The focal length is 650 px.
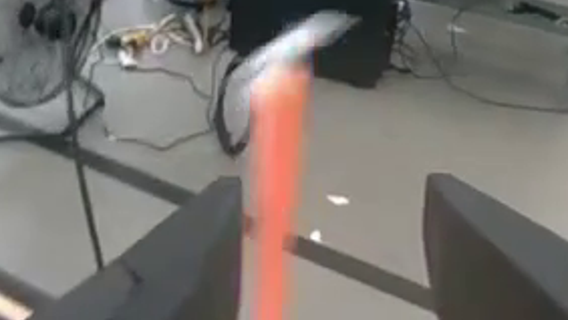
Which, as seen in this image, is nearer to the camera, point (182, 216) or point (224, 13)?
point (182, 216)

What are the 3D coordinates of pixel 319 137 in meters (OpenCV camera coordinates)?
(0.113, -0.076, 2.111)

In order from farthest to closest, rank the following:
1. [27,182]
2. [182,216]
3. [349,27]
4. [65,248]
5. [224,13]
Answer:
1. [224,13]
2. [349,27]
3. [27,182]
4. [65,248]
5. [182,216]

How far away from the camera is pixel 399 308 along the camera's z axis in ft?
5.17

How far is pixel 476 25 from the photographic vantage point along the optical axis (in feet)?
9.20

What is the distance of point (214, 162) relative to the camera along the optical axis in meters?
1.95

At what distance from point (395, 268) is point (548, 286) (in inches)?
64.74

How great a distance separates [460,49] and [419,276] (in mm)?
1387

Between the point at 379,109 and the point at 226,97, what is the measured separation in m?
0.54

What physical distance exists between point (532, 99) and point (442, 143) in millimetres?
548

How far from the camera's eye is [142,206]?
1757 millimetres

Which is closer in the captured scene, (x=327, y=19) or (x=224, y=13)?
(x=327, y=19)

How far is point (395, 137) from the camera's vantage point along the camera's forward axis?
84.71 inches

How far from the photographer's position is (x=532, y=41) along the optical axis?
289.1 cm

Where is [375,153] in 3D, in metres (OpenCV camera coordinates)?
(0.287, -0.024, 2.067)

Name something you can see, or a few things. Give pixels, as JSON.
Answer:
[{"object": "orange handle", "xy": [278, 208]}]

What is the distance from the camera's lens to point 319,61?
7.921ft

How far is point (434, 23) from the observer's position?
9.002ft
